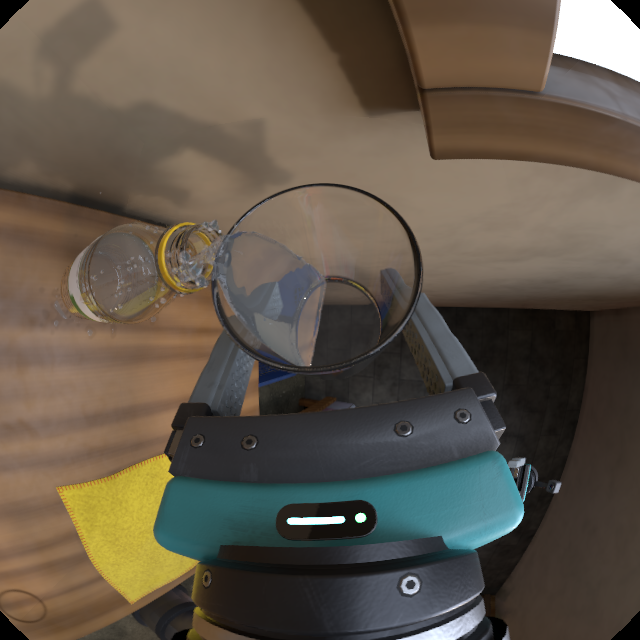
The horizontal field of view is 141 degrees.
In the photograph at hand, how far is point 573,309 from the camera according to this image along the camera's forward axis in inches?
47.87

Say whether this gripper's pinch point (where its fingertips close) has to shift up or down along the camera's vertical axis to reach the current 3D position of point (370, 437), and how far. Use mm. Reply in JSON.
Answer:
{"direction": "down", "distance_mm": 47}

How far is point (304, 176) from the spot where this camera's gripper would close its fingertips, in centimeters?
10.9

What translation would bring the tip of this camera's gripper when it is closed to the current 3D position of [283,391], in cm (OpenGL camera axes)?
(-27.7, -55.7, -172.7)

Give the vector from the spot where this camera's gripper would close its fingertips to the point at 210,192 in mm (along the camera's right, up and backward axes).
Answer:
(-111, 105, -52)

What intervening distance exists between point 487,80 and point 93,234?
326 mm

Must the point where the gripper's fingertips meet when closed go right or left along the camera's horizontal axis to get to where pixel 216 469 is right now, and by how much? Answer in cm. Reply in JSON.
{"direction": "left", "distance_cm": 2.7}

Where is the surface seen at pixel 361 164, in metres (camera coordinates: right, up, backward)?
(0.032, 0.121, -0.177)

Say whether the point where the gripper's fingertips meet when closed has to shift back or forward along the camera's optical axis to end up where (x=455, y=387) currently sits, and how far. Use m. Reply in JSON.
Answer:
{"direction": "back", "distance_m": 0.094}

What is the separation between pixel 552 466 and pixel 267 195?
251.2 cm

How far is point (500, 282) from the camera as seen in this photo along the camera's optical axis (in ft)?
2.040

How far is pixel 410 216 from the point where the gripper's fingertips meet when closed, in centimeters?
17.7

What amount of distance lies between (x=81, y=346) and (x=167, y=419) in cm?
14.8

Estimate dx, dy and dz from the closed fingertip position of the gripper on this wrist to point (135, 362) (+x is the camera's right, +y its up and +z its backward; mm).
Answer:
(-216, -69, -79)

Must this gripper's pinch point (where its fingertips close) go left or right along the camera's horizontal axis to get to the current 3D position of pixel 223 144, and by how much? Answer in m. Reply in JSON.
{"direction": "left", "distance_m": 0.071}

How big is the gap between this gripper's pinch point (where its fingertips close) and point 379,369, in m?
1.851

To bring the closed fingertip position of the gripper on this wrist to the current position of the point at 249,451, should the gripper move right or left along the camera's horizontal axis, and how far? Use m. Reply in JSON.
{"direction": "left", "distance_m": 0.020}

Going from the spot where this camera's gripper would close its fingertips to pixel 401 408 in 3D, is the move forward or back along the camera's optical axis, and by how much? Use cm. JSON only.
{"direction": "back", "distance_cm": 10.7}

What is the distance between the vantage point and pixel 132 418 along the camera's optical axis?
235 millimetres

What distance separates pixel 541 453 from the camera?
1309mm
